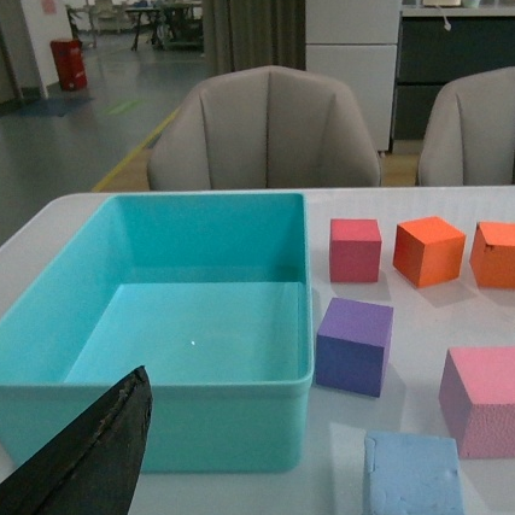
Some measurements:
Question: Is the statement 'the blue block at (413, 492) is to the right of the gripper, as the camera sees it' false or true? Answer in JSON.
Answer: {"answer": "true"}

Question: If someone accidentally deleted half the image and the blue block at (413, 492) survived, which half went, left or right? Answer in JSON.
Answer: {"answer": "left"}

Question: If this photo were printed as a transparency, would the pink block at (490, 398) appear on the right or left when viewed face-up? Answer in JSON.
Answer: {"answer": "right"}

